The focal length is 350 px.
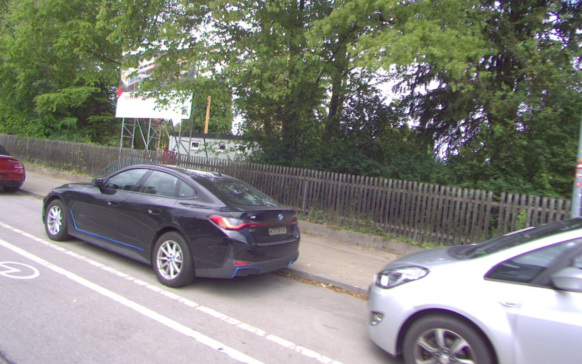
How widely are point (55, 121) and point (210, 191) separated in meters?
15.4

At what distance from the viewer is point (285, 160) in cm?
951

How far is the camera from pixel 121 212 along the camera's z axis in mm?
4905

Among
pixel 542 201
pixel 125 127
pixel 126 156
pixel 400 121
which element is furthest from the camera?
pixel 125 127

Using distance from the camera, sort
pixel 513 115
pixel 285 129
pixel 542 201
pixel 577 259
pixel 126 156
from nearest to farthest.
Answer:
pixel 577 259, pixel 542 201, pixel 513 115, pixel 285 129, pixel 126 156

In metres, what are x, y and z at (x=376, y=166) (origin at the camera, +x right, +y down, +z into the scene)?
(2.01, -0.36, 8.29)

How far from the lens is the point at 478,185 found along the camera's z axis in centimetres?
741

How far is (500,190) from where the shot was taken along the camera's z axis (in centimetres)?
701

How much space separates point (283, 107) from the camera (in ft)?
32.8

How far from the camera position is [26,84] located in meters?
16.3

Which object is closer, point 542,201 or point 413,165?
point 542,201

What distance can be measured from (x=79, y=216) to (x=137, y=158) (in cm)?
718

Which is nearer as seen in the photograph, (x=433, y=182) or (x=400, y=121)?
(x=433, y=182)

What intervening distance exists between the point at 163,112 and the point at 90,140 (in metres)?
5.44

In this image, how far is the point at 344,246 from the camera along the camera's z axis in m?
7.47

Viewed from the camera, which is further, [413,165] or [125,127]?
[125,127]

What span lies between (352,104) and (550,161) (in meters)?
4.35

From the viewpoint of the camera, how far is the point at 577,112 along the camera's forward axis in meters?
6.30

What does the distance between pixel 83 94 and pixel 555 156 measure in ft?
57.7

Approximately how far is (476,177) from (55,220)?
869cm

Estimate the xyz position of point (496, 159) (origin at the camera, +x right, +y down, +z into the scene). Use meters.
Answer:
(4.78, -0.50, 8.18)

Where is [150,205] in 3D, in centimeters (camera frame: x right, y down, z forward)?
(-185, 29, 468)

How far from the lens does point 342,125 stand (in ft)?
28.7
